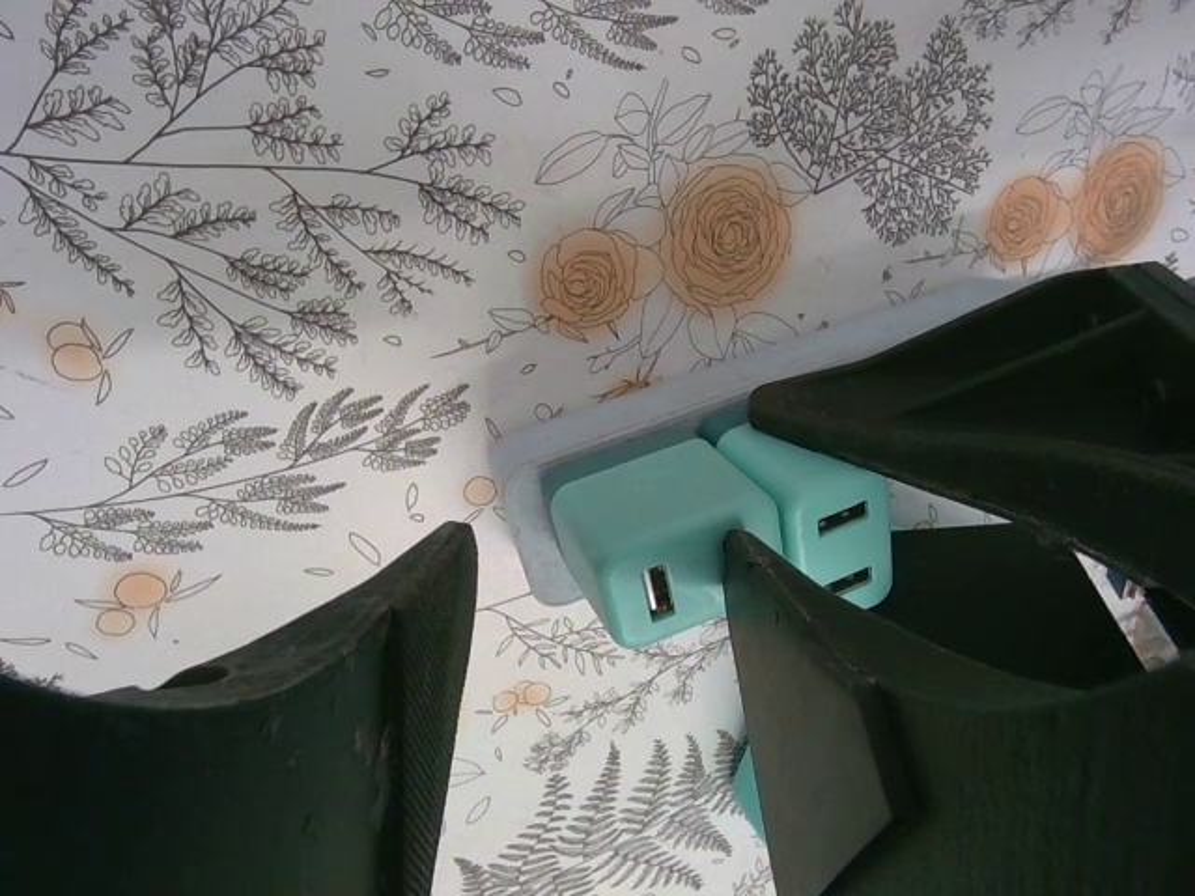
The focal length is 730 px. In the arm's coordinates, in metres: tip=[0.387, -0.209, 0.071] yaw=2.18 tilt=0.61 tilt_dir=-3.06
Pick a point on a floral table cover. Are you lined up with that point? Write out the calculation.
Floral table cover: pixel (325, 243)
Going straight down, the gripper lands at: (596, 541)
Error right in the image ≈ -0.046 m
Error up in the image ≈ 0.056 m
Image right, in the arm's axes = (cos(yaw), sin(yaw)) = (cos(2.18), sin(2.18)) = (-0.572, 0.820)
Image up, in the arm's axes = (-sin(yaw), cos(yaw)) = (-0.820, -0.572)
Move = error right × image right + error up × image up = -0.046 × (-0.572, 0.820) + 0.056 × (-0.820, -0.572) = (-0.020, -0.070) m
Target = tip + move = (0.387, -0.209) + (-0.020, -0.070) = (0.367, -0.279) m
Length of the move = √((-0.020)² + (-0.070)²) = 0.073 m
Lined up (within 0.02 m)? 0.073 ≥ 0.02, so no
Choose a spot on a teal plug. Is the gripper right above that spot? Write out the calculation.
Teal plug: pixel (641, 523)
Going straight down, the gripper lands at: (596, 541)
Error right in the image ≈ 0.009 m
Error up in the image ≈ 0.004 m
Image right, in the arm's axes = (cos(yaw), sin(yaw)) = (cos(2.18), sin(2.18)) = (-0.572, 0.820)
Image up, in the arm's axes = (-sin(yaw), cos(yaw)) = (-0.820, -0.572)
Move = error right × image right + error up × image up = 0.009 × (-0.572, 0.820) + 0.004 × (-0.820, -0.572) = (-0.008, 0.005) m
Target = tip + move = (0.387, -0.209) + (-0.008, 0.005) = (0.379, -0.204) m
Length of the move = √((-0.008)² + 0.005²) = 0.009 m
Lined up (within 0.02 m)? 0.009 < 0.02, so yes
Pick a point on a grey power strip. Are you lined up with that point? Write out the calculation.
Grey power strip: pixel (674, 406)
Going straight down, the gripper lands at: (596, 541)
Error right in the image ≈ 0.040 m
Error up in the image ≈ 0.011 m
Image right, in the arm's axes = (cos(yaw), sin(yaw)) = (cos(2.18), sin(2.18)) = (-0.572, 0.820)
Image up, in the arm's axes = (-sin(yaw), cos(yaw)) = (-0.820, -0.572)
Move = error right × image right + error up × image up = 0.040 × (-0.572, 0.820) + 0.011 × (-0.820, -0.572) = (-0.032, 0.027) m
Target = tip + move = (0.387, -0.209) + (-0.032, 0.027) = (0.355, -0.182) m
Length of the move = √((-0.032)² + 0.027²) = 0.042 m
Lined up (within 0.02 m)? 0.042 ≥ 0.02, so no
